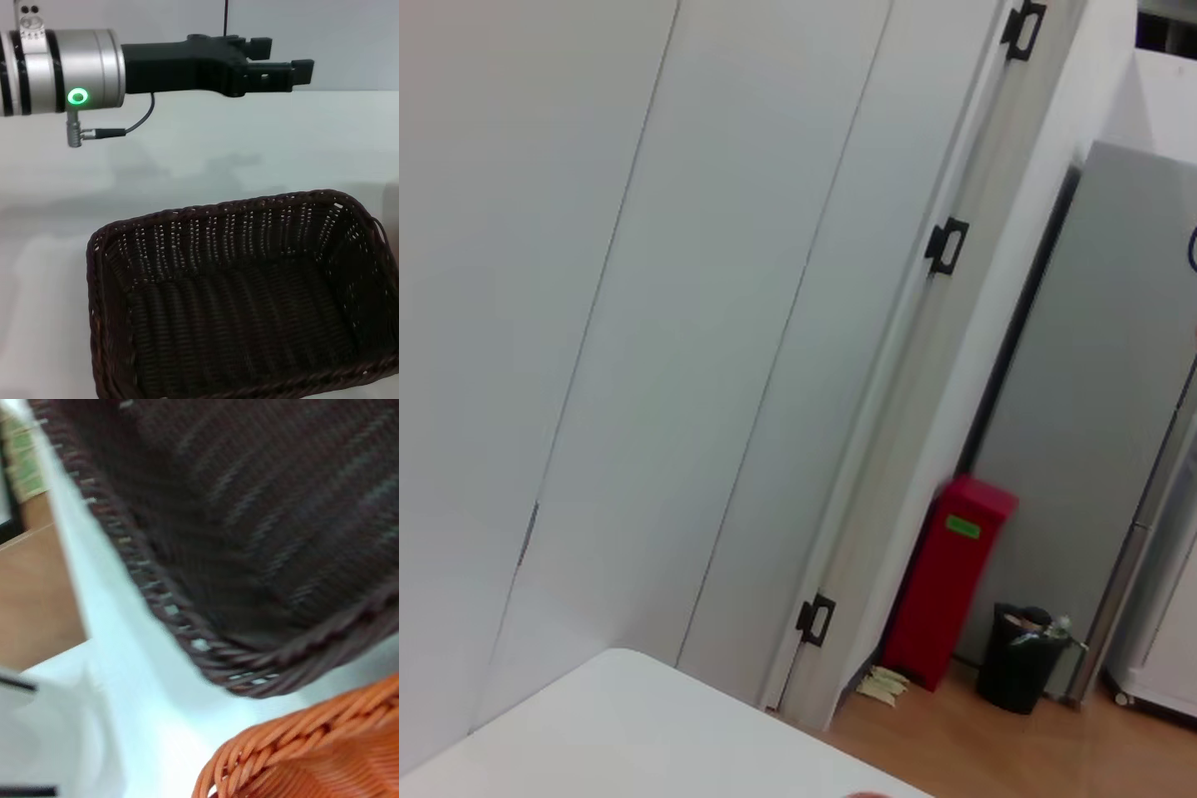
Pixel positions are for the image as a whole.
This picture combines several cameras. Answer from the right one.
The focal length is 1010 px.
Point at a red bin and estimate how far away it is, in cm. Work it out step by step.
Pixel: (949, 574)
Endpoints: (902, 672), (984, 482)
Apparent size = sqrt((984 - 902)^2 + (672 - 482)^2) = 207 px
Actual size ≈ 63.8 cm
Distance from the camera = focal length * actual size / apparent size = 1010 * 63.8 / 207 = 311.3 cm
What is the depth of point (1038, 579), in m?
3.30
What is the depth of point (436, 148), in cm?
41.9
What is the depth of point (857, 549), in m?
2.43
